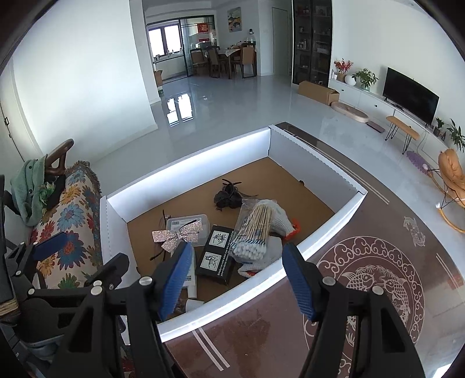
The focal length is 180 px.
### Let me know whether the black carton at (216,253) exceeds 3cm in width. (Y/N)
Y

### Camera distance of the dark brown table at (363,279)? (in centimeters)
25.8cm.

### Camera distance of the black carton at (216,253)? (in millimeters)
Looks like 290mm.

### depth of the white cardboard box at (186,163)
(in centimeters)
37.9cm from the camera.

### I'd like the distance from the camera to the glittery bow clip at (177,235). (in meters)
Roughly 0.269m.

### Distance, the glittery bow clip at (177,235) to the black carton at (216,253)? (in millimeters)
It comes to 72mm.

